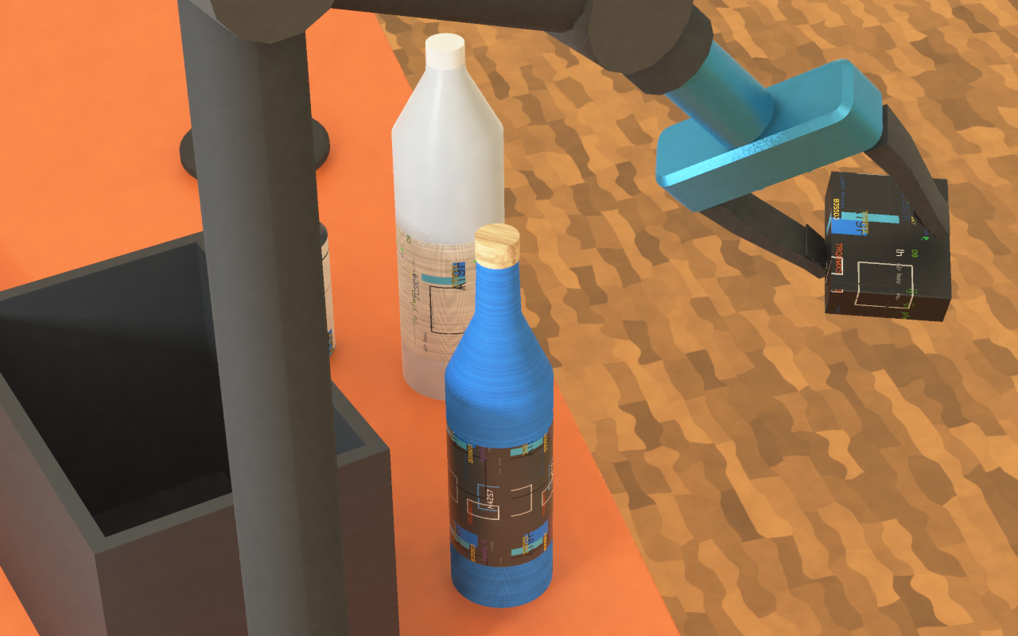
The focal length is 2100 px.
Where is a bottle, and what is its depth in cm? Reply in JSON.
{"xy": [442, 208], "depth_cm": 163.9}
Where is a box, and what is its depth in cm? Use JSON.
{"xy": [882, 252], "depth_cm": 129.8}
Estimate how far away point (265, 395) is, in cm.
102.8
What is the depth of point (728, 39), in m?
4.29
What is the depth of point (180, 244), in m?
1.54
